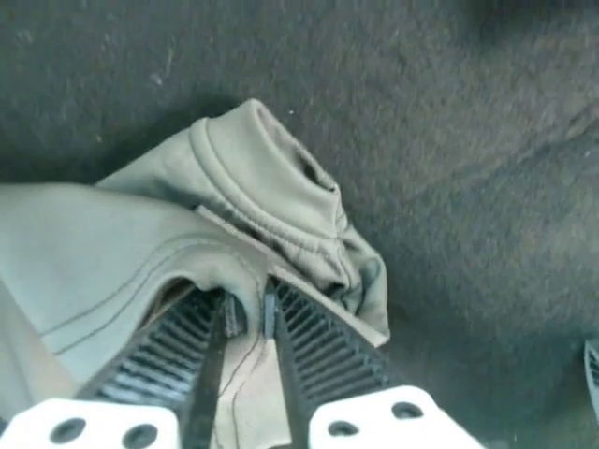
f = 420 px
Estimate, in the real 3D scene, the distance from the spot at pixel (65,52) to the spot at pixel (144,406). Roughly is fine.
18 centimetres

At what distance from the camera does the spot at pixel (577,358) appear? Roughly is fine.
18 centimetres

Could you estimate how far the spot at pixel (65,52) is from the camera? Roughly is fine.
20 centimetres

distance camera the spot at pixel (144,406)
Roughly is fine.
8 centimetres

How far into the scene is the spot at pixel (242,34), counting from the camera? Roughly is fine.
19 centimetres

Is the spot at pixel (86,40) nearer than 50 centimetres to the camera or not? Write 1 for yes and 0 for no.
1

